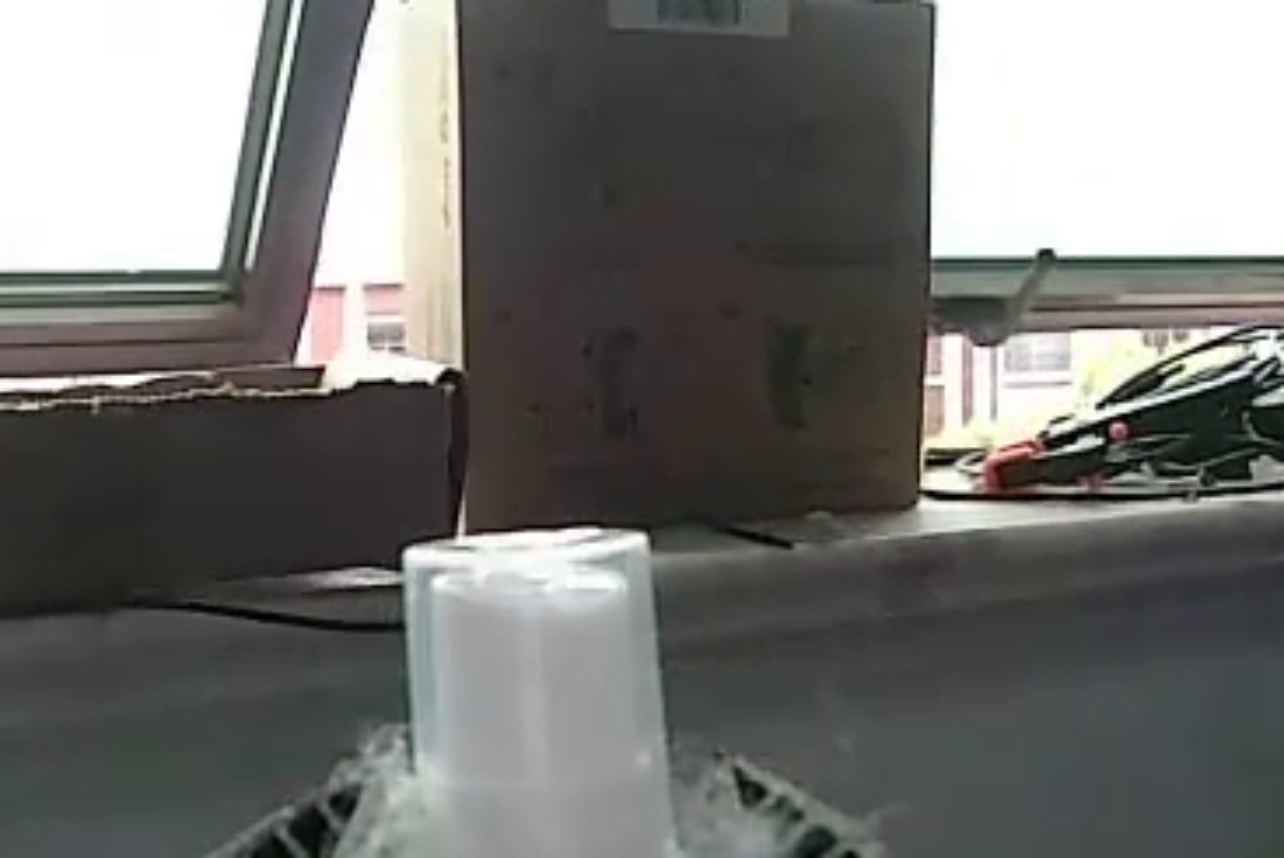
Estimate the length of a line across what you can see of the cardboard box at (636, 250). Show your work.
True span ≈ 19.2 cm
Edges: (407, 250), (928, 250)
Apparent span = 928 − 407 = 521 px
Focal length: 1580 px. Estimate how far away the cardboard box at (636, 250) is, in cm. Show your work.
Distance from the camera = focal length × true span / apparent span = 1580 × 19.2 / 521 = 58.2 cm
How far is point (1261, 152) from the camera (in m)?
1.22
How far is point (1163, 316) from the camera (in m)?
1.23
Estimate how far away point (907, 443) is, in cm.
59.4
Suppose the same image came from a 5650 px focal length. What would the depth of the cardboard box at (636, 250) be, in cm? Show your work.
Distance from the camera = focal length × true span / apparent span = 5650 × 19.2 / 521 = 208.2 cm
